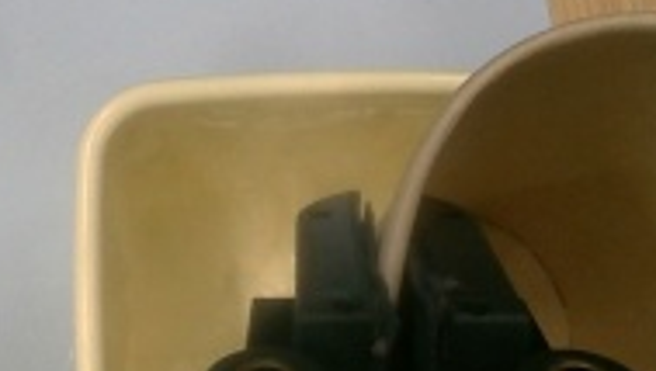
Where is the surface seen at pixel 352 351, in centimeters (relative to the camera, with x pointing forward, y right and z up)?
(7.8, 0.2, -1.7)

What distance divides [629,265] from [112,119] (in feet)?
0.499

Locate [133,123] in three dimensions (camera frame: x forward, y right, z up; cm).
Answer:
(23.7, -6.1, 1.9)

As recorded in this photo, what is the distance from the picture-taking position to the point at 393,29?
430 millimetres

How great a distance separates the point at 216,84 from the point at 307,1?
0.197m

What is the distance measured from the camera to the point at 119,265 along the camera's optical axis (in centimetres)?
24.7

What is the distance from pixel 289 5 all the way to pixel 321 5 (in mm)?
18

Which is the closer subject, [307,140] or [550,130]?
[550,130]

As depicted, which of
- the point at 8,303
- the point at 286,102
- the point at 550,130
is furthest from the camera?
the point at 8,303

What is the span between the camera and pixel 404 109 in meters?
0.264

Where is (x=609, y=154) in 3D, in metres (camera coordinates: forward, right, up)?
(0.160, 0.059, 0.006)

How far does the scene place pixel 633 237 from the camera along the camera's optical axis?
6.72 inches

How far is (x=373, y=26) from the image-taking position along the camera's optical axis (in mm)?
428

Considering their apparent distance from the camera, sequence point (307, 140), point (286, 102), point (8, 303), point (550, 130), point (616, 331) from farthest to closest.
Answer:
point (8, 303)
point (307, 140)
point (286, 102)
point (616, 331)
point (550, 130)

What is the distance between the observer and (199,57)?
15.77 inches

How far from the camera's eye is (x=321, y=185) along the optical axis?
0.315 meters

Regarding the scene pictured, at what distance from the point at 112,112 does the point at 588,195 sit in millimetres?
141

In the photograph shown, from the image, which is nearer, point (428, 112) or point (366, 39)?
point (428, 112)

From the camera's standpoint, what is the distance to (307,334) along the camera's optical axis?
3.07 inches

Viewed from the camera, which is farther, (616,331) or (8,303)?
(8,303)

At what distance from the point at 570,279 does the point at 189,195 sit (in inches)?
6.19

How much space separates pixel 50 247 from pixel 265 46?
15.4 centimetres

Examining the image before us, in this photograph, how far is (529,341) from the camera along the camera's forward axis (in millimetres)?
76
